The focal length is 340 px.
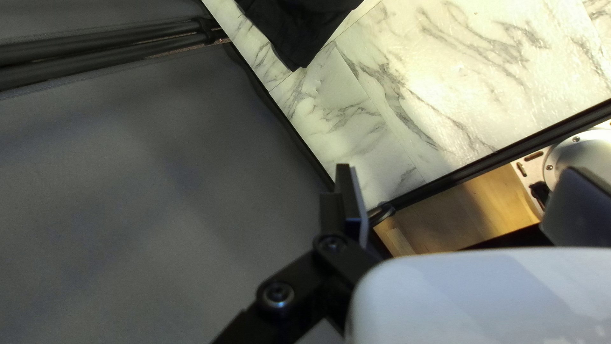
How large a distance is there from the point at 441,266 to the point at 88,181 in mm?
387

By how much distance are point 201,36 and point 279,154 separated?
0.251 meters

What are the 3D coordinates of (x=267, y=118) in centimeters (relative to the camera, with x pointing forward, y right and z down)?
(66.5, -7.5, -12.0)

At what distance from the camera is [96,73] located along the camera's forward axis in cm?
43.8

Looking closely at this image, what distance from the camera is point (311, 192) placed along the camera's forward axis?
0.660 m

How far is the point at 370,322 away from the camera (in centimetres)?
7.0

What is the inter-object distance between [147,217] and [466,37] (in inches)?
19.94

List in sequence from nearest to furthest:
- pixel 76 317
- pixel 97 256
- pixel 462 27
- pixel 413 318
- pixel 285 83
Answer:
pixel 413 318 < pixel 76 317 < pixel 97 256 < pixel 462 27 < pixel 285 83

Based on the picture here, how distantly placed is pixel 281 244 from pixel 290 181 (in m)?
0.133

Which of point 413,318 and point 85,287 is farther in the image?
point 85,287

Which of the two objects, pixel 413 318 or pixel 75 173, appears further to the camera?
pixel 75 173

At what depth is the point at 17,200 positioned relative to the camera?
0.313 meters

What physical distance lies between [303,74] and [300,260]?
1.853ft

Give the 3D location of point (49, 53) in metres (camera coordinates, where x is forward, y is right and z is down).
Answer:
(0.392, -0.290, -0.144)

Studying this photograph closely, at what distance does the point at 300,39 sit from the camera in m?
0.600

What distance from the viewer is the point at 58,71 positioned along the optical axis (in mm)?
395

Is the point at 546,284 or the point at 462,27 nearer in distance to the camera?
the point at 546,284

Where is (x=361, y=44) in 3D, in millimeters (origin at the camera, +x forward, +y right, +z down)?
(576, 88, -226)

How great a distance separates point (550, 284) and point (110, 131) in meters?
0.449

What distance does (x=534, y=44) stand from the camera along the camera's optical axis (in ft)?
1.639

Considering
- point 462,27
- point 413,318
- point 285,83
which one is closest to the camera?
point 413,318

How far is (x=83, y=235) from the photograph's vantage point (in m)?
0.338

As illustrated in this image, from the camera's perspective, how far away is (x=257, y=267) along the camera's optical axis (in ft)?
1.565
